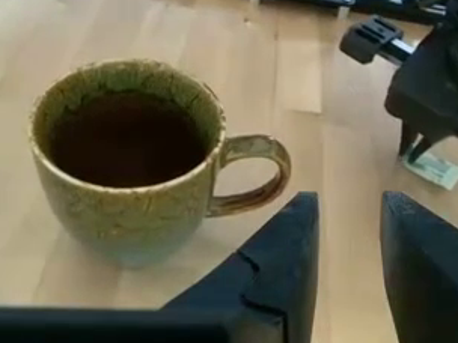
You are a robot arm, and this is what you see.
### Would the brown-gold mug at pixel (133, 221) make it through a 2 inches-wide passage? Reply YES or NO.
NO

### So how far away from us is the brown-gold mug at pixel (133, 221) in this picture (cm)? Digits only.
24.9

